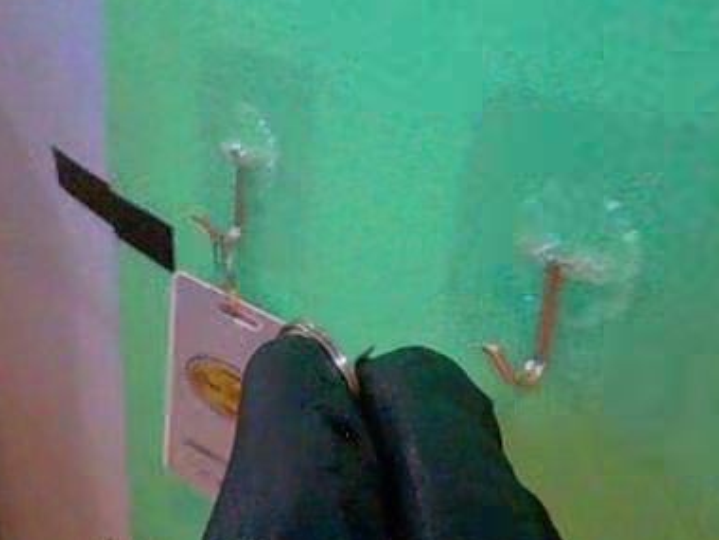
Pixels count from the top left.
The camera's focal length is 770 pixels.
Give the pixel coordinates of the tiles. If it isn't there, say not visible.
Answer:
not visible
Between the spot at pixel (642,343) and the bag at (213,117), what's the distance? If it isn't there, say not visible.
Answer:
not visible
is the spot at pixel (335,262) closer than 11 inches to the camera
(yes/no)
Answer:
yes
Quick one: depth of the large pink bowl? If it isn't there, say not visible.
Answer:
not visible
